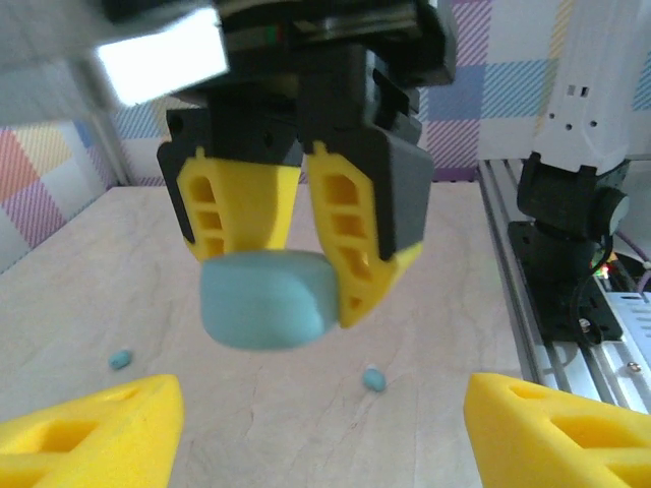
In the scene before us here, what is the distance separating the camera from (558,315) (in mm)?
395

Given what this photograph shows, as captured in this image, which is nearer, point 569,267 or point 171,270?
point 569,267

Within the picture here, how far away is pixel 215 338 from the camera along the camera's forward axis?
0.114m

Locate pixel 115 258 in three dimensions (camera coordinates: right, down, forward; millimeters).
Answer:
(-305, 20, 592)

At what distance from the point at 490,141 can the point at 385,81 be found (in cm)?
65.1

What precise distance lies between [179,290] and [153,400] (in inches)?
18.25

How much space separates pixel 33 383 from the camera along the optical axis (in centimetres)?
41.4

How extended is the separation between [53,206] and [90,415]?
2.577 ft

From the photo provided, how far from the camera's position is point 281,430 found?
341 millimetres

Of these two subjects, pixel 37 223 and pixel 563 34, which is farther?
pixel 37 223

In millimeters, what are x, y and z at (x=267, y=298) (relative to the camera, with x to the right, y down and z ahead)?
(-14, 14, 107)

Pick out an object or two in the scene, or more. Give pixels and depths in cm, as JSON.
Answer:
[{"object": "table", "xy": [254, 437], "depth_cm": 33.9}, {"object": "earbud", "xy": [373, 379], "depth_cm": 36.4}, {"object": "blue case", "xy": [260, 305], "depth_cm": 10.7}]

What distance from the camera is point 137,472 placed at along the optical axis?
69 mm

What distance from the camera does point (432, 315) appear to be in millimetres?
427

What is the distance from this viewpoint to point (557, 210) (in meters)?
0.375

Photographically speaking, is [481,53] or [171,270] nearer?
[171,270]

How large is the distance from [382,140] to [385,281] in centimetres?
4.1

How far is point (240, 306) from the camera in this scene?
10.8 cm
